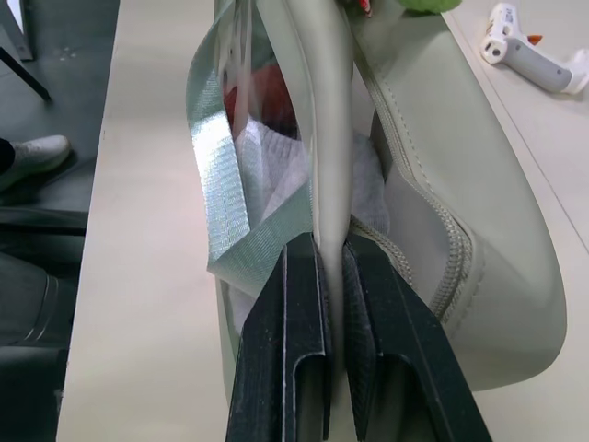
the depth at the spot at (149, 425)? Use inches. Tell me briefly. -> The range from the camera to the spot at (149, 425) is 7.2 in.
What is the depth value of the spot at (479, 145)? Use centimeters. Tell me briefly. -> From where the picture was taken, the spot at (479, 145) is about 11.0 cm away.
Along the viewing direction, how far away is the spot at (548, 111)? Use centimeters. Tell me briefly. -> The spot at (548, 111) appears at a camera distance of 38.8 cm.
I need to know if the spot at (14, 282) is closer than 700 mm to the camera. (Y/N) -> Y
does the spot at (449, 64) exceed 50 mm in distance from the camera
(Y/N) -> Y
